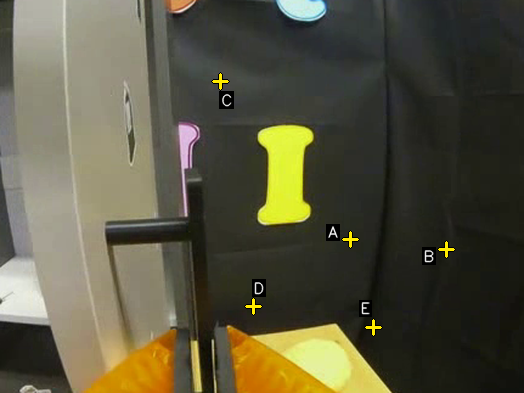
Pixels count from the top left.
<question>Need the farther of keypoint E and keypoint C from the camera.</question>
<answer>Keypoint E is deeper.</answer>
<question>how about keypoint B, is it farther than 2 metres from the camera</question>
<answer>No</answer>
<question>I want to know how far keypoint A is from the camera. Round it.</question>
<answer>The depth is 1.2 metres.</answer>
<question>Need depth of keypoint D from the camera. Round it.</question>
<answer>The camera is 1.2 metres from keypoint D.</answer>
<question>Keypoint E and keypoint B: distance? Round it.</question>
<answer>Roughly 0.5 metres.</answer>
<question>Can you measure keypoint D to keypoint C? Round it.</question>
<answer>The distance is about 0.8 metres.</answer>
